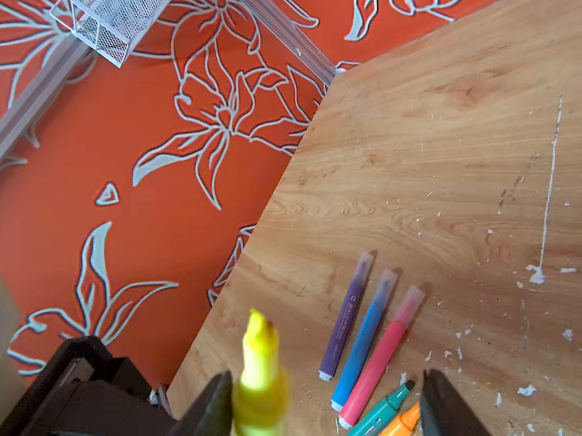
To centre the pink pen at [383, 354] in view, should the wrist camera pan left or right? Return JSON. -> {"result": "right"}
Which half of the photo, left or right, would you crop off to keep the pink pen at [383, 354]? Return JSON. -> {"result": "left"}
